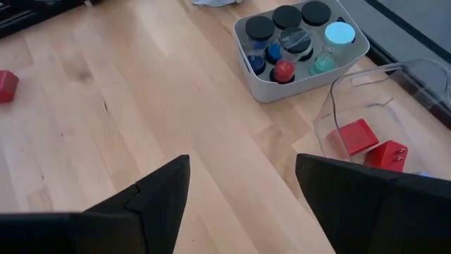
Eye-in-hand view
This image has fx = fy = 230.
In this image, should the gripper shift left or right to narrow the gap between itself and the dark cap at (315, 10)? Right
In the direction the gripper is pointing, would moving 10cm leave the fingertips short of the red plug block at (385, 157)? Yep
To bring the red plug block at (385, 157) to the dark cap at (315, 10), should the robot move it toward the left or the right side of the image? Left
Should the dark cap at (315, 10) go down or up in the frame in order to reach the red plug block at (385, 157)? Down
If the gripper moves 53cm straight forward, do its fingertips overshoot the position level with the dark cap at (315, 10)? Yep
